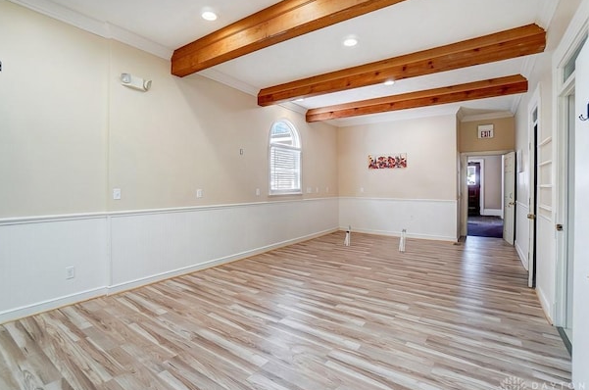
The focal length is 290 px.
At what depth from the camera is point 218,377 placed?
190 cm

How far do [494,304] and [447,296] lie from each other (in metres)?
0.44

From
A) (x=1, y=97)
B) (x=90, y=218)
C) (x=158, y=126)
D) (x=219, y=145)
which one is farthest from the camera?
(x=219, y=145)

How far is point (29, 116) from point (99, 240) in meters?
1.41

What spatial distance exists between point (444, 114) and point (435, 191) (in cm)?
175

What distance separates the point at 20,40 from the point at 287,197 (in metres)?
4.45

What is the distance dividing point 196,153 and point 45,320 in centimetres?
254

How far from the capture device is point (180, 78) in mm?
3996

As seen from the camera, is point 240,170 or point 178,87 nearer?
point 178,87

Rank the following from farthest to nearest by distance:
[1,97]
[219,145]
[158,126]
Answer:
[219,145]
[158,126]
[1,97]

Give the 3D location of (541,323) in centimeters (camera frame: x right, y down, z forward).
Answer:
(223, 116, 260)

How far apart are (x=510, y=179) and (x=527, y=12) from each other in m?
4.61

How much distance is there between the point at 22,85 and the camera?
270cm

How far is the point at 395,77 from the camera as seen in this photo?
3.94 meters

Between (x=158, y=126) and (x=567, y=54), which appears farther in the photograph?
(x=158, y=126)

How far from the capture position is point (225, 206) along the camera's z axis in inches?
186

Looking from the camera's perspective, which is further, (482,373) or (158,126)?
(158,126)

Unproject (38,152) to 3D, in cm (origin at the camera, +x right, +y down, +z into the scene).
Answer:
(-251, -42, 280)

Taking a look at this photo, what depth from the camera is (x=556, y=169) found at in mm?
2518

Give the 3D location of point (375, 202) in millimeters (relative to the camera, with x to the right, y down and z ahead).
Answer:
(2098, 191, 7418)

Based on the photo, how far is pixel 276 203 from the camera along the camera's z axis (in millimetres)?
5783

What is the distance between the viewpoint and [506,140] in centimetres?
664

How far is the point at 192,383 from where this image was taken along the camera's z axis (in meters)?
1.84
